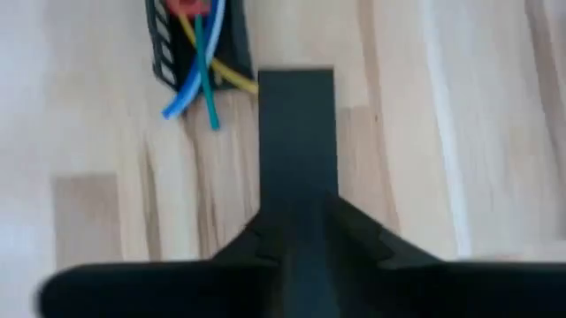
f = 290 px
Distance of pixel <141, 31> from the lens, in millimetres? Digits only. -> 194
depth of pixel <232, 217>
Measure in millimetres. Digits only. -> 185
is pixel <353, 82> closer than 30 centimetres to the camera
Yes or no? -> yes
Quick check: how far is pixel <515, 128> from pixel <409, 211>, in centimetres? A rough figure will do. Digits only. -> 10
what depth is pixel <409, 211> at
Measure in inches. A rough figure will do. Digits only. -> 7
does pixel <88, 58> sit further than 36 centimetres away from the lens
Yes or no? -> no
